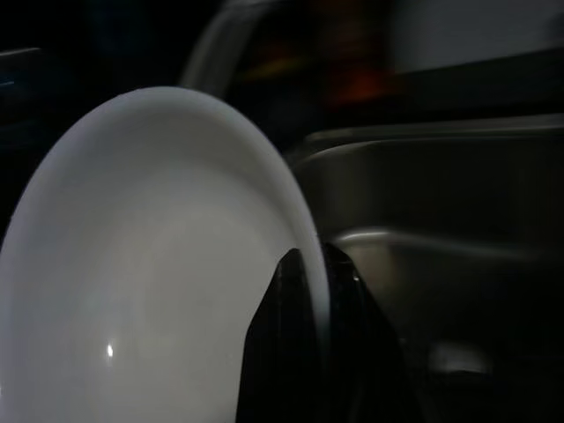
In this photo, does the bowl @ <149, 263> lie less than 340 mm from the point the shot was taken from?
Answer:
Yes.
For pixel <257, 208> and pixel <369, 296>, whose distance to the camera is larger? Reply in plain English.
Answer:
Pixel <257, 208> is farther.
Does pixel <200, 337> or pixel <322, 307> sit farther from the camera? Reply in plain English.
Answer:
It would be pixel <200, 337>.
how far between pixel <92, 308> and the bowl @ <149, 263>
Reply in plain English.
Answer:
Best guess: 29 mm.
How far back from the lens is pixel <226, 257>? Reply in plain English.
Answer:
Somewhere near 126 mm.
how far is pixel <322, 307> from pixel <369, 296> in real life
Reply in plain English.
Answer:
Roughly 10 mm.
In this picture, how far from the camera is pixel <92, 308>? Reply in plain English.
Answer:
Looks like 143 mm.
